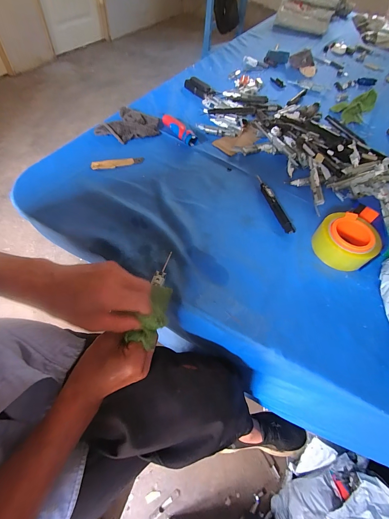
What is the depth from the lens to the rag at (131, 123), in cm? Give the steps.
Opposite edges: (94, 132), (161, 124)
Actual span across the view ≈ 17.2 cm
Apparent span = √((161 − 94)² + (132 − 124)²) = 67 px
Focal length ≈ 240 px
Depth = focal length × actual span / apparent span = 240 × 17.2 / 67 = 61.6 cm
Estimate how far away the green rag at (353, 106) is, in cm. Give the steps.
Opposite edges: (330, 111), (376, 92)
Actual span across the view ≈ 15.8 cm
Apparent span = √((376 − 330)² + (111 − 92)²) = 50 px
Depth = focal length × actual span / apparent span = 240 × 15.8 / 50 = 75.8 cm
